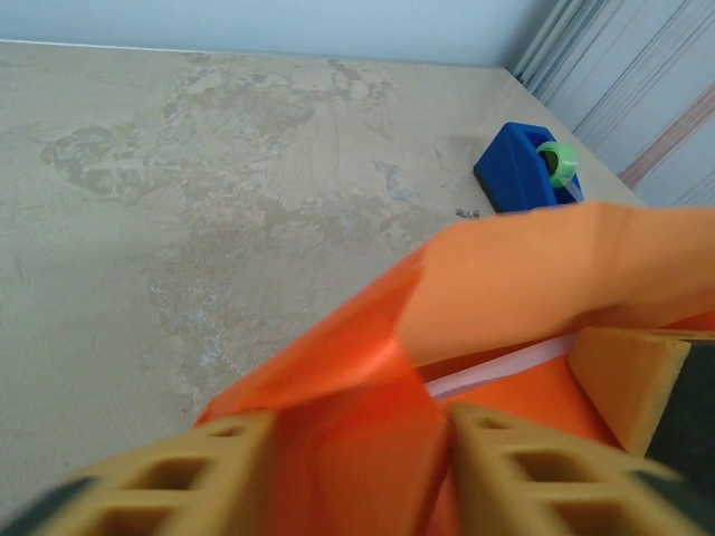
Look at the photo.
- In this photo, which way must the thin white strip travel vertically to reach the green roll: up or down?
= up
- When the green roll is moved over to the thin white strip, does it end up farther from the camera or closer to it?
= closer
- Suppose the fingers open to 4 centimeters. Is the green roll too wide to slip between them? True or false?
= False.
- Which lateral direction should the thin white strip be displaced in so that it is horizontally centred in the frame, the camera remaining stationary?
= left
